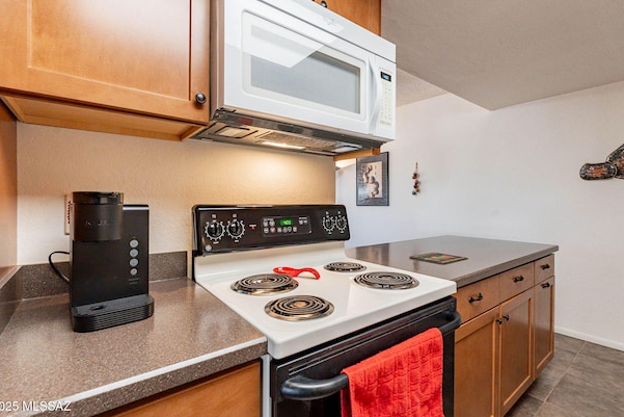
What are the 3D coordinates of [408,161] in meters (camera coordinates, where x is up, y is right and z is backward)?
(0.61, 1.25, -3.85)

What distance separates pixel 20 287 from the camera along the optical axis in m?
0.86

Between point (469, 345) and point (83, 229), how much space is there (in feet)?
4.71

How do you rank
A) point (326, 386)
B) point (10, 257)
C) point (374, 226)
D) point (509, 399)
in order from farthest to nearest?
1. point (374, 226)
2. point (509, 399)
3. point (10, 257)
4. point (326, 386)

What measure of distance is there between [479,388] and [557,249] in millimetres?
1226

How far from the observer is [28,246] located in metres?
0.89

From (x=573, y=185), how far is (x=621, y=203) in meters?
0.33

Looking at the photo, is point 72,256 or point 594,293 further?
point 594,293

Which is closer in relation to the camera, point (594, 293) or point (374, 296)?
point (374, 296)

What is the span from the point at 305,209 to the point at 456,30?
1.34 meters

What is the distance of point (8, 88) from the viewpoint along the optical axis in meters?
0.62

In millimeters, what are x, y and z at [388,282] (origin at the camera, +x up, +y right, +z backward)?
(-260, 272, -1058)

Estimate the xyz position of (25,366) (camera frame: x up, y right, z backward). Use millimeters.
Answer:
(-280, -510, -535)

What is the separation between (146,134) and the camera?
106 centimetres

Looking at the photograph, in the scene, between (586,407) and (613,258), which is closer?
(586,407)

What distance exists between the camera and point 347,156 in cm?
152

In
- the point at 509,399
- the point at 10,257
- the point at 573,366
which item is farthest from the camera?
the point at 573,366

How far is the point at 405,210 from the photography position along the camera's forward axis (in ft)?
12.8

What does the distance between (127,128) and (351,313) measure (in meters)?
0.93

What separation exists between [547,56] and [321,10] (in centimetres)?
179

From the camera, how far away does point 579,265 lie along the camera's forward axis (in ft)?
8.57

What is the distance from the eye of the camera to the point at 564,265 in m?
2.70

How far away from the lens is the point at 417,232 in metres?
3.76
